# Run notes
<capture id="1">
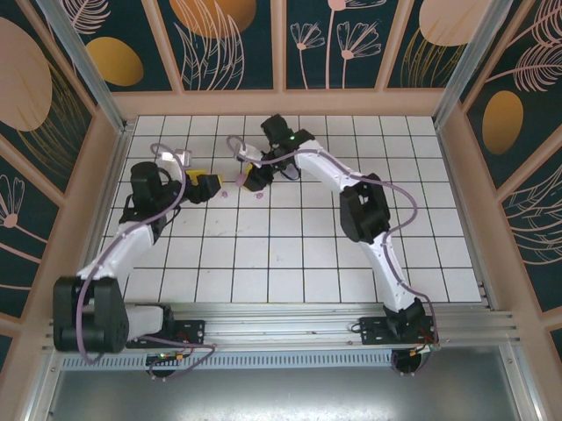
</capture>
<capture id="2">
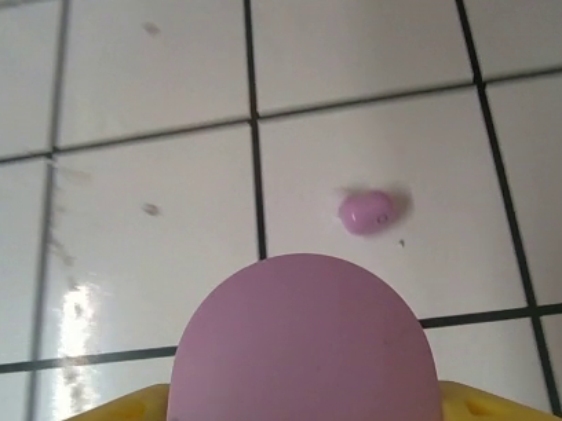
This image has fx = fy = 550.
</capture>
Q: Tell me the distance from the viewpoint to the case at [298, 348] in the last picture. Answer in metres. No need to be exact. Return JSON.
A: {"estimate_m": 0.08}
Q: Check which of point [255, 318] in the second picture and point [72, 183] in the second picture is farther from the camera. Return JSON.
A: {"estimate": "point [72, 183] in the second picture"}
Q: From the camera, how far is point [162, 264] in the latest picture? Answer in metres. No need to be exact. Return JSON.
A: {"estimate_m": 0.23}
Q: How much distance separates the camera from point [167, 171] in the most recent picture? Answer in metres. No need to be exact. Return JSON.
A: {"estimate_m": 0.25}
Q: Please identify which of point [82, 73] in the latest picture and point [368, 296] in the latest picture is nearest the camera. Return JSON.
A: {"estimate": "point [368, 296] in the latest picture"}
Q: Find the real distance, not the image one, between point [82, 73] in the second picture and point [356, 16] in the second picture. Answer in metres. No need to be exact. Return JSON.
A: {"estimate_m": 0.14}
